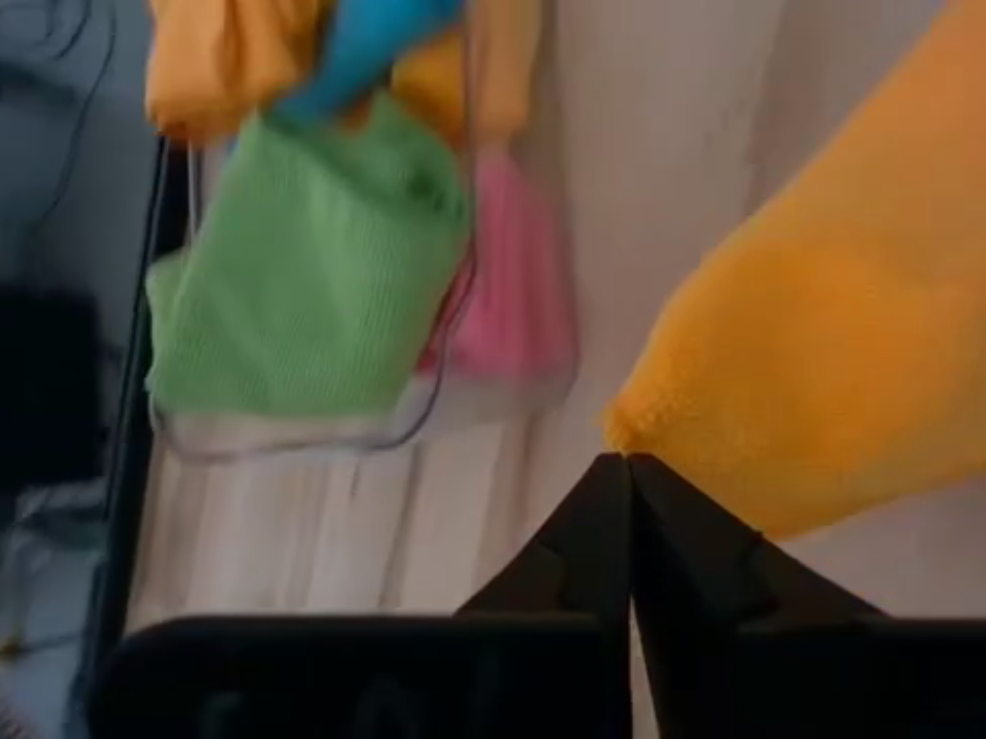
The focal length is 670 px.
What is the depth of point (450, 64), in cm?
26.2
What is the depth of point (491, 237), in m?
0.25
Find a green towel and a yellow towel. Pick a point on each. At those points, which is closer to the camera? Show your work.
Green towel: at (296, 298), depth ≈ 23.6 cm
Yellow towel: at (442, 81), depth ≈ 26.1 cm
Comparison: 23.6 < 26.1
Closer to the camera: green towel
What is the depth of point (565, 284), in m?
0.31
